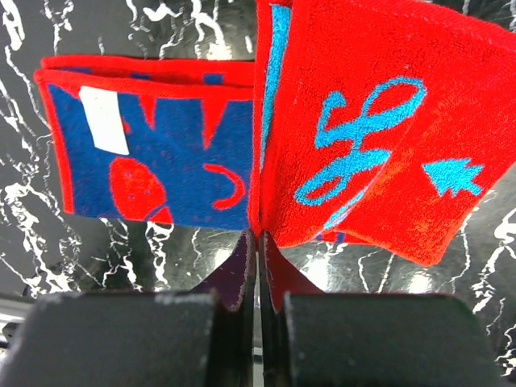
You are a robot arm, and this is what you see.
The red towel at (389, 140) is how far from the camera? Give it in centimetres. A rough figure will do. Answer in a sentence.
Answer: The distance from the camera to the red towel at (389, 140) is 15 centimetres.
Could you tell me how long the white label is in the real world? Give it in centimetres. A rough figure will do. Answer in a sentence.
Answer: In real life, the white label is about 5 centimetres long.
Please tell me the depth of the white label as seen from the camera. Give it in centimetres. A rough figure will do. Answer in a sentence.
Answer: Looking through the camera, the white label is about 22 centimetres away.
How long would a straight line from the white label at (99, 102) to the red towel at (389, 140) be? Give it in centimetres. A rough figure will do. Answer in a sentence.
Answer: The distance separating the white label at (99, 102) and the red towel at (389, 140) is roughly 19 centimetres.
